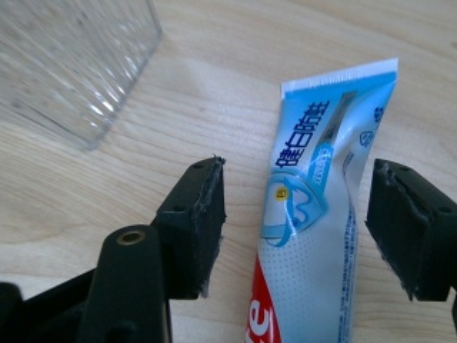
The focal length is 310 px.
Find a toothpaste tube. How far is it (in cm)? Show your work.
Pixel: (334, 102)
Opposite edges: (265, 193), (353, 206)
Span in pixels = sqrt((353 - 265)**2 + (206 - 193)**2) = 89 px
True span ~ 3.5 cm
Distance from the camera = focal length * true span / span in pixels = 310 * 3.5 / 89 = 12.2 cm
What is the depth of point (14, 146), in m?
0.151
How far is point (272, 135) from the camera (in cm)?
15.7
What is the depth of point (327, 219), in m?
0.117
